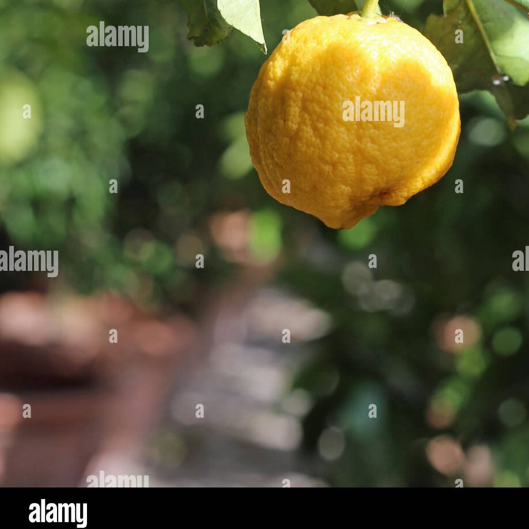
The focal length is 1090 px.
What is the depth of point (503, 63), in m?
0.400
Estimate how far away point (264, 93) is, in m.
0.344
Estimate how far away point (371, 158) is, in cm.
33.8
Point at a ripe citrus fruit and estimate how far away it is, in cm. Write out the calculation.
Pixel: (352, 116)
Opposite edges: (259, 174), (445, 60)
Apparent span = √((445 - 259)² + (174 - 60)²) = 218 px
Actual span ≈ 6.8 cm
Depth = focal length · actual span / apparent span = 1090 · 6.8 / 218 = 34.0 cm
